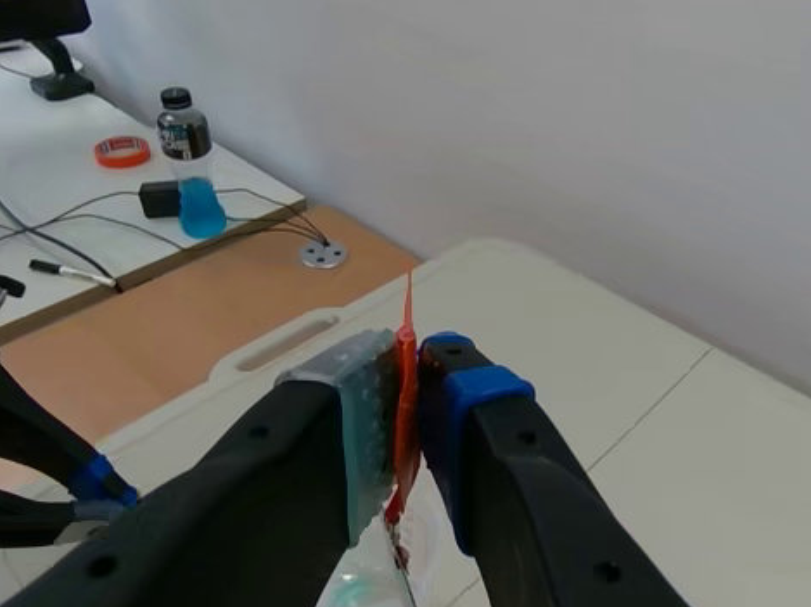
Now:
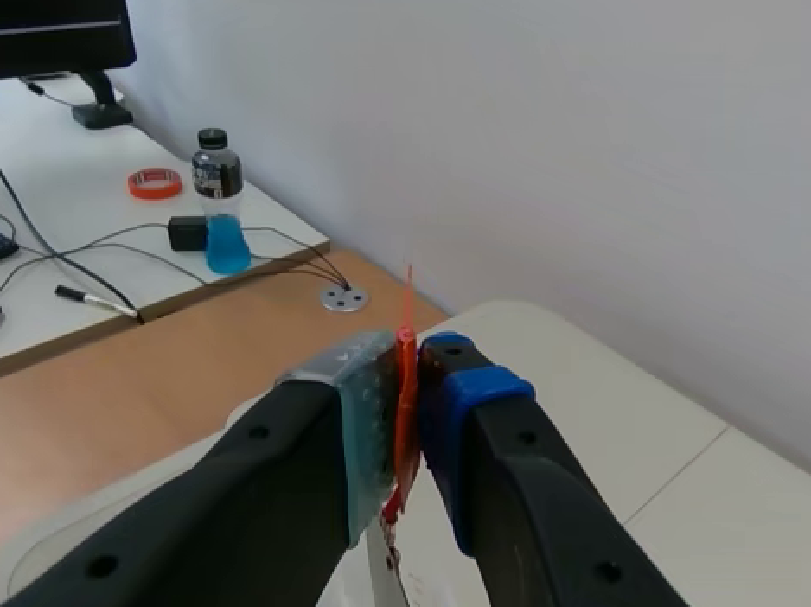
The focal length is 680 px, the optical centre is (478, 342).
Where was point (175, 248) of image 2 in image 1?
[148, 215]
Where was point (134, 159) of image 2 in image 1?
[98, 129]
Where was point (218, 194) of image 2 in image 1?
[187, 155]
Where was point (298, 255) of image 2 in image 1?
[274, 214]
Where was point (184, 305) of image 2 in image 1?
[162, 271]
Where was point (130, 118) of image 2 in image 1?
[91, 87]
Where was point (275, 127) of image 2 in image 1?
[241, 85]
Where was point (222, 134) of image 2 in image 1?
[185, 92]
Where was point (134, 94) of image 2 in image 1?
[92, 61]
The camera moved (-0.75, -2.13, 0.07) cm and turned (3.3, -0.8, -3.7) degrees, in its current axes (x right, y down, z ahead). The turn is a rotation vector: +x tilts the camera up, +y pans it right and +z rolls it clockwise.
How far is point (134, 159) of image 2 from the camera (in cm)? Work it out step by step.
In image 1: (98, 129)
Lens distortion: small
Corrected for the turn = (98, 129) rotated by (-3.3, 0.8, 3.7) degrees = (130, 150)
Shift in y = 150 − 159 = -9 px, too small to triangulate
Depth ≈ 136.7 cm
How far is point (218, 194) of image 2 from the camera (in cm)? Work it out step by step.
In image 1: (187, 155)
Lens distortion: small
Corrected for the turn = (187, 155) rotated by (-3.3, 0.8, 3.7) degrees = (213, 180)
Shift in y = 180 − 194 = -14 px
Pixels from centre = 180 − 342 = -162 px
Depth = (focal length × move down − pixels from centre × move ahead) ÷ shift = (680 × (-2.13) − (-162) × 0.07) ÷ (-14) = (-1448.4 − (-11.34)) ÷ (-14) = -1437.06 ÷ (-14) = 102.6 cm
